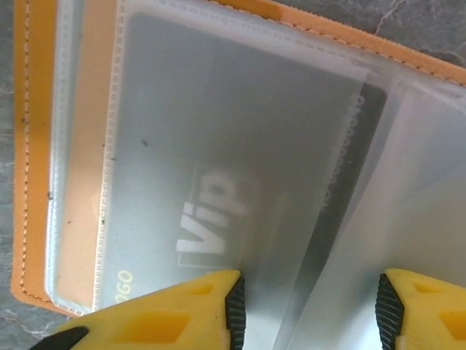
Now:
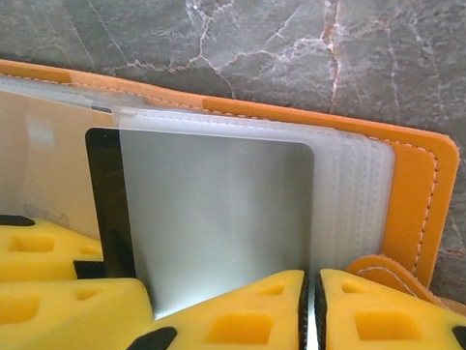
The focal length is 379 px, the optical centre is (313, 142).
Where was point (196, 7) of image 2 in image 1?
out of view
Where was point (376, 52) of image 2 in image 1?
out of view
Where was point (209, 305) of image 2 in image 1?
on the gripper
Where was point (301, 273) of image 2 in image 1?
moved
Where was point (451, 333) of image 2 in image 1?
on the gripper
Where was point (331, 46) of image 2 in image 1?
out of view
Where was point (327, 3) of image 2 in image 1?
out of view
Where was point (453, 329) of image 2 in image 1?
on the gripper
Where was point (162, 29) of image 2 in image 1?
out of view
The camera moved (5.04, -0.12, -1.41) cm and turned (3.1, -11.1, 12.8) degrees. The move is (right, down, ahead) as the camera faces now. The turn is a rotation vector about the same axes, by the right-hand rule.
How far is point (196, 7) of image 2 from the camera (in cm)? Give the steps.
Same point in image 1: out of view, so can't triangulate
Depth by eye ≈ 8.8 cm
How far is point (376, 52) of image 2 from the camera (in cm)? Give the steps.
Same point in image 1: out of view, so can't triangulate
Depth by eye ≈ 7.9 cm
